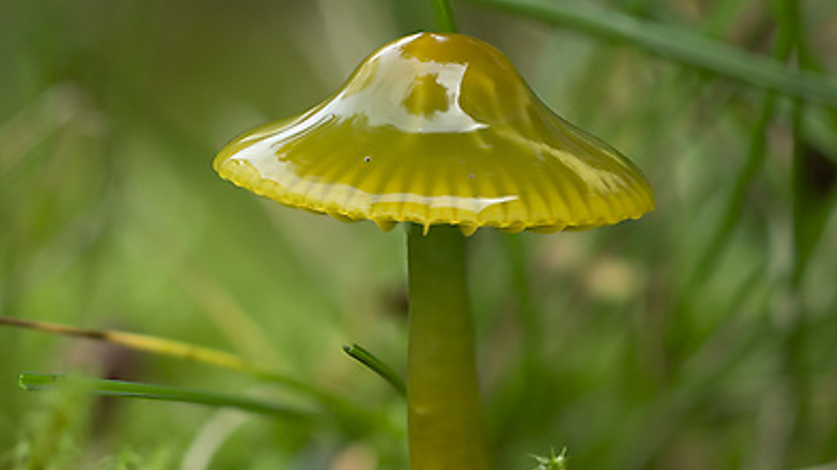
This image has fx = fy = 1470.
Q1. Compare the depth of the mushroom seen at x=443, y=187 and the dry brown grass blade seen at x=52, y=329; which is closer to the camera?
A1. the mushroom

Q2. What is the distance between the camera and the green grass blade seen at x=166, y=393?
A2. 0.096 m

